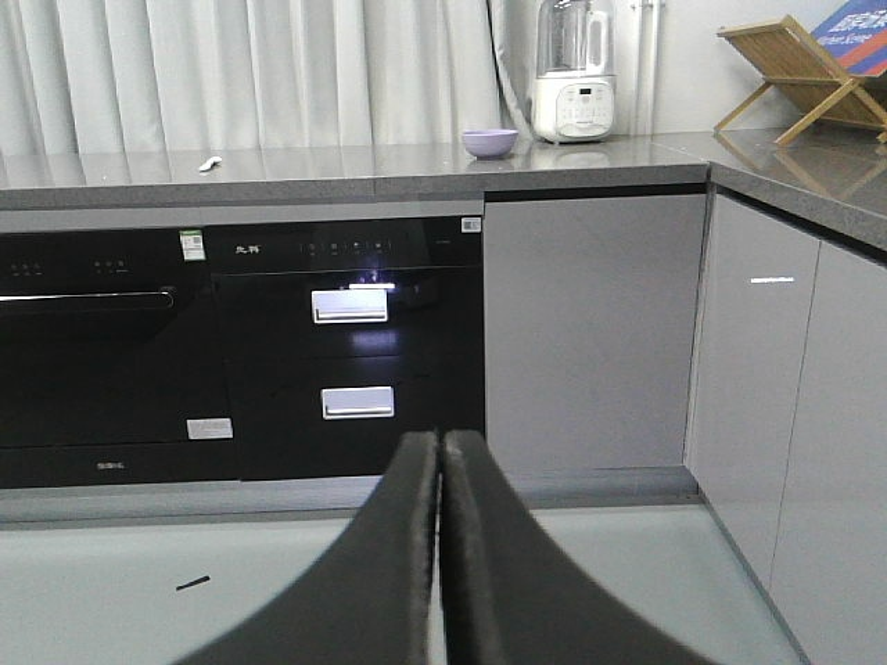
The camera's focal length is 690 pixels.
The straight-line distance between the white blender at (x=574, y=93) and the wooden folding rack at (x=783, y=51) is 0.48 m.
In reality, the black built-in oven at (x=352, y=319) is 0.58 m wide.
